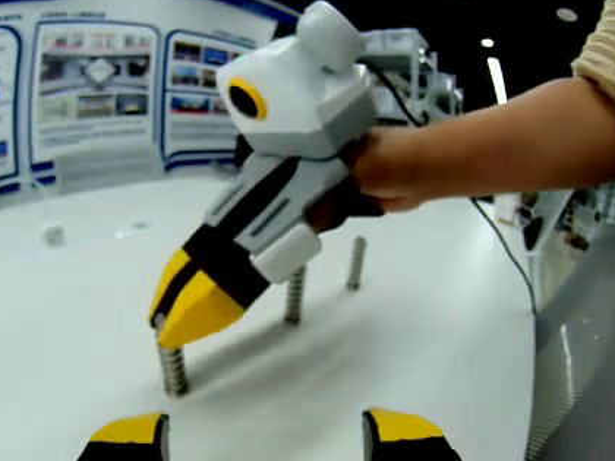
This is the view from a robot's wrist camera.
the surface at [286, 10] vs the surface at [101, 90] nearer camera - the surface at [101, 90]
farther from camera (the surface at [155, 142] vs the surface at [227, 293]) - the surface at [155, 142]
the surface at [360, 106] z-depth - 0.15 metres
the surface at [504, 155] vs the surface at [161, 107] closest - the surface at [504, 155]
